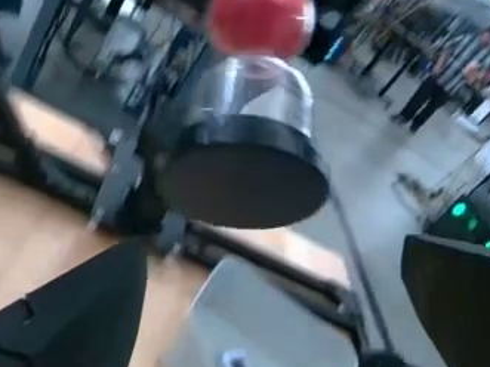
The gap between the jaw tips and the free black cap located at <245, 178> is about 2.5 centimetres.
